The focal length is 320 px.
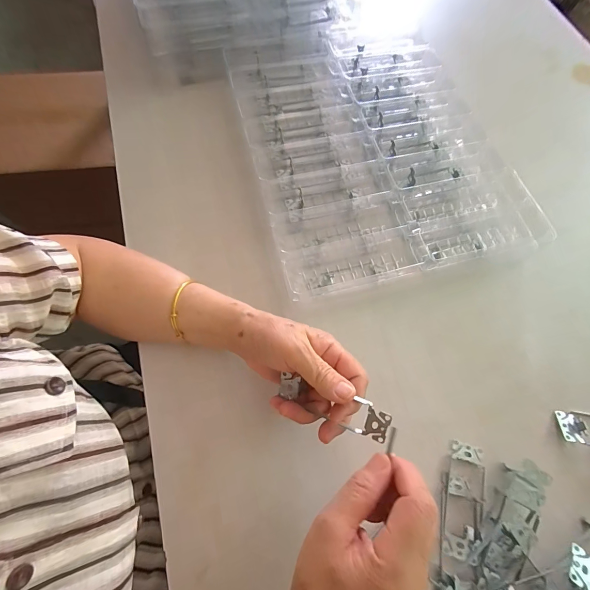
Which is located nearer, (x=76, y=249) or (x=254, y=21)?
(x=76, y=249)

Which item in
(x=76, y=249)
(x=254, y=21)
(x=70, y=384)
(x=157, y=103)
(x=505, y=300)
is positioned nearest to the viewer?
(x=70, y=384)

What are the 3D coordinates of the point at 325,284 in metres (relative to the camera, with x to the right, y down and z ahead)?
(0.040, -0.014, 0.410)

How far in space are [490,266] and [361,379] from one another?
25.7 centimetres

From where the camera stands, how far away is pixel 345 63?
511mm

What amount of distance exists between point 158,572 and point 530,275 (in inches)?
22.69

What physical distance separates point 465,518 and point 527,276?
29.8 centimetres

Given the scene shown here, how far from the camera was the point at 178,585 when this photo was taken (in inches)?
11.68

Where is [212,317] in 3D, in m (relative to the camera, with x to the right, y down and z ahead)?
(-0.085, 0.024, 0.324)

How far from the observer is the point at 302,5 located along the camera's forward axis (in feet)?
1.592

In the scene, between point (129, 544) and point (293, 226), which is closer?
point (129, 544)

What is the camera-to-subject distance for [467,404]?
363 millimetres

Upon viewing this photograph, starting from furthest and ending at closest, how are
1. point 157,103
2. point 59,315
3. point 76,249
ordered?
point 157,103, point 76,249, point 59,315

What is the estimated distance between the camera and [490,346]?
386mm

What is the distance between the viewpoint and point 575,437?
0.345 metres

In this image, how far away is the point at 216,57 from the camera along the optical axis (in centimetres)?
49.2

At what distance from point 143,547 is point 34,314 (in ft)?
0.910

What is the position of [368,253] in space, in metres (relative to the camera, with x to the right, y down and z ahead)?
(0.093, -0.052, 0.397)

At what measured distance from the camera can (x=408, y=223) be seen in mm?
410

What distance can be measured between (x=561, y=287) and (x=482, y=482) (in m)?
0.269

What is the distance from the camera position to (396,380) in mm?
376

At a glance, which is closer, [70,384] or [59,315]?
[70,384]

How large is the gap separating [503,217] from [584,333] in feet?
0.576
